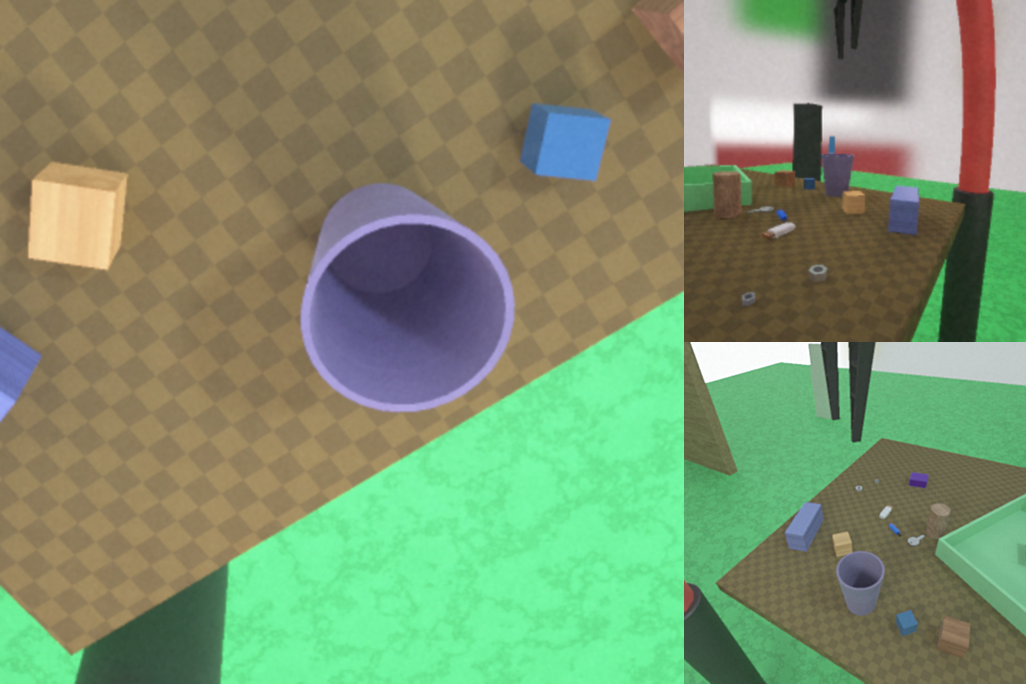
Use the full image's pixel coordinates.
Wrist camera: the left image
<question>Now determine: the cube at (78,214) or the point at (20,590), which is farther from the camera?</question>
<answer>I'd go with the point at (20,590).</answer>
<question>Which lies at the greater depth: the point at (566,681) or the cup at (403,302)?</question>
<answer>The point at (566,681) is the farther one.</answer>
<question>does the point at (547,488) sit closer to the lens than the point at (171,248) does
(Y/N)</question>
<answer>N.</answer>
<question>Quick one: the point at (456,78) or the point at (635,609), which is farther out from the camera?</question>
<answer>The point at (635,609), by depth.</answer>
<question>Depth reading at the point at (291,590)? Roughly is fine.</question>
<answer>1338 millimetres.</answer>
